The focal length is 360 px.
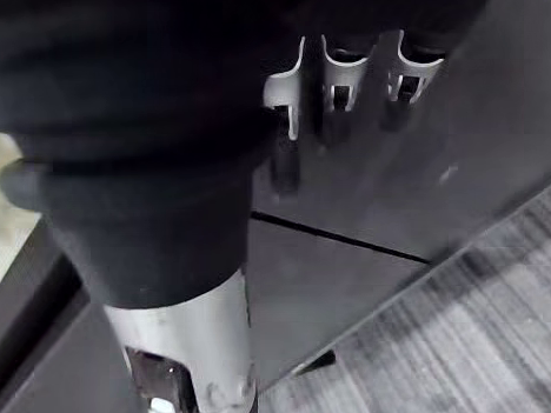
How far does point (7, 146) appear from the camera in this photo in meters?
0.093

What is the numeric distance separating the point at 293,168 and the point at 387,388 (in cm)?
66.1

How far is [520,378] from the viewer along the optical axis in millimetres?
532

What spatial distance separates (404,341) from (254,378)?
26.53 inches

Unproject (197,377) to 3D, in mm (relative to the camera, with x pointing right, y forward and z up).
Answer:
(-14, 66, -31)

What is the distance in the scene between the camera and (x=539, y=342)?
528mm

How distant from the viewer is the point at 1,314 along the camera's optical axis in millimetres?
131

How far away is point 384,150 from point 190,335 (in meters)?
0.127

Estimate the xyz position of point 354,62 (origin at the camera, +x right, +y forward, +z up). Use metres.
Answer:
(0.026, 0.113, 0.046)

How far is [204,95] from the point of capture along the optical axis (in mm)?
51

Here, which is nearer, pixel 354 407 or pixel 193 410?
pixel 193 410

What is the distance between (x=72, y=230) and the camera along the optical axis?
0.057 m

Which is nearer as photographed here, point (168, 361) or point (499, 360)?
point (168, 361)

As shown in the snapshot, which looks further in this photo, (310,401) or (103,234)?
(310,401)

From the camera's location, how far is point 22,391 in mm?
169

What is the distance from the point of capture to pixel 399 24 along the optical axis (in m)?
0.069

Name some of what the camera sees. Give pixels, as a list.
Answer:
- dark cabinet (511, 107)
